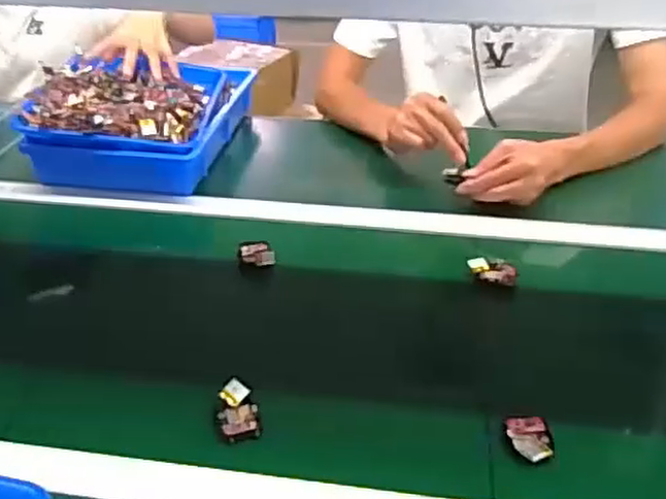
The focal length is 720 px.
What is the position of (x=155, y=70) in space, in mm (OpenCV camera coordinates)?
(-258, -257, 1038)

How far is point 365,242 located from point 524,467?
14.88 inches

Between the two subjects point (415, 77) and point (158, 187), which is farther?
point (415, 77)

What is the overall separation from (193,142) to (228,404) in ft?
1.371

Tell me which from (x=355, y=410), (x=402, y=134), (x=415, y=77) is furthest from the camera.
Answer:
(x=415, y=77)

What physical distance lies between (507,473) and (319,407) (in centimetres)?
16.4

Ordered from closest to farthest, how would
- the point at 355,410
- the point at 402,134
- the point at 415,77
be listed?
1. the point at 355,410
2. the point at 402,134
3. the point at 415,77

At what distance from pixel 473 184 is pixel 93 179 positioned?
491 millimetres

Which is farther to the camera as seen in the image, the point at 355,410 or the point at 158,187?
the point at 158,187

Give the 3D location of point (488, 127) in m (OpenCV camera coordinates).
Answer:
(0.243, -0.193, 1.158)

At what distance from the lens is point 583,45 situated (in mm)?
1099

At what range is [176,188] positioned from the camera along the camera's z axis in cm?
93.0

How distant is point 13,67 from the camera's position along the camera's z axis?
1251 millimetres

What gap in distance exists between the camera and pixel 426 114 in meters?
0.928

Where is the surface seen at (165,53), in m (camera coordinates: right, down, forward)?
(-0.246, -0.286, 1.052)

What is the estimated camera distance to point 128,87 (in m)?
1.032

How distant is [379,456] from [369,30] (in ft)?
2.450

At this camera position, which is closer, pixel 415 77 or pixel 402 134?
pixel 402 134

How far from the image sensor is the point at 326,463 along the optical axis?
59.9 cm

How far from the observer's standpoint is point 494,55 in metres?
1.108

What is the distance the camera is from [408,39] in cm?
115.5

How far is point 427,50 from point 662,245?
1.575 feet

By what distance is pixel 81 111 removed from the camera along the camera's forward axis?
929 mm
